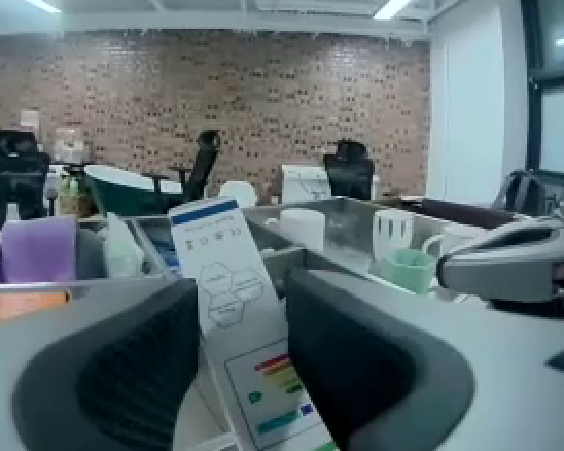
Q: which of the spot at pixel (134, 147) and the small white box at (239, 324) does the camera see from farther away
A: The spot at pixel (134, 147)
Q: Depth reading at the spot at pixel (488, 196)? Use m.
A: Roughly 2.98 meters
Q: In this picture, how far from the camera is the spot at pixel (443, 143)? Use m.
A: Roughly 3.66 meters
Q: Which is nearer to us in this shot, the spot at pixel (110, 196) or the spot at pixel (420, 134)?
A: The spot at pixel (110, 196)
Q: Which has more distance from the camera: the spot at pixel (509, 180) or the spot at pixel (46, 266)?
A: The spot at pixel (509, 180)
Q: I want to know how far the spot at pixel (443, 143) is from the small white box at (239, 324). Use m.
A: Roughly 4.21 meters
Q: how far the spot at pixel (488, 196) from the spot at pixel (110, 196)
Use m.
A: Roughly 3.84 meters
